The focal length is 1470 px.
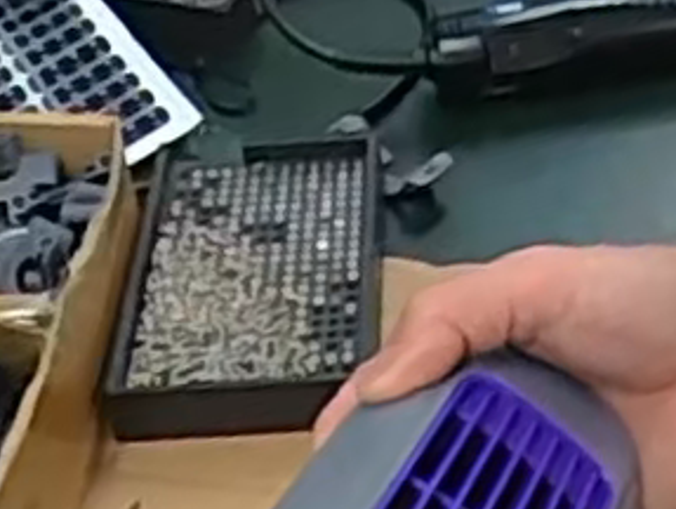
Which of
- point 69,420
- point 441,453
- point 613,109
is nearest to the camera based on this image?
point 441,453

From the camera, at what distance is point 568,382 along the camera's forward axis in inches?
15.80

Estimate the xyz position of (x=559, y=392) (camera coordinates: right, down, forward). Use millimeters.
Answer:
(60, 37, 400)

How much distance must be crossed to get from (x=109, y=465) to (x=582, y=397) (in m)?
0.179

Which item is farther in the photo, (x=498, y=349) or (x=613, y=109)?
(x=613, y=109)

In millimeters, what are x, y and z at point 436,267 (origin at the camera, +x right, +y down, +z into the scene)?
(38, 5, 568)

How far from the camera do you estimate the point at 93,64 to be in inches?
26.37

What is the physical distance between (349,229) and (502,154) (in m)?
0.086

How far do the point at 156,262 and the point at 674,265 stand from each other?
228mm

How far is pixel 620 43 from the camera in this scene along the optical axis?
25.04 inches

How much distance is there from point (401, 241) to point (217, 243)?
0.074 metres

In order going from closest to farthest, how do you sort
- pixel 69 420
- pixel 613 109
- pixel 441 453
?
pixel 441 453 < pixel 69 420 < pixel 613 109

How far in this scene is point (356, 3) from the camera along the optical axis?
72.1 centimetres

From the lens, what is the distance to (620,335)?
38.7cm

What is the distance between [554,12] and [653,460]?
27.6cm

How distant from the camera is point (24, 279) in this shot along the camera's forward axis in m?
0.521

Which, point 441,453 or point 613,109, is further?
point 613,109

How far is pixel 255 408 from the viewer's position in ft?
1.645

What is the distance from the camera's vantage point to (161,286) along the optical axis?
1.798 ft

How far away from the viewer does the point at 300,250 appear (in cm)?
55.8

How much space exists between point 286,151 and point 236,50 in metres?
0.109

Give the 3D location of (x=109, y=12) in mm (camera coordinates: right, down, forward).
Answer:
(-104, -111, 682)

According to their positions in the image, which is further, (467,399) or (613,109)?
(613,109)
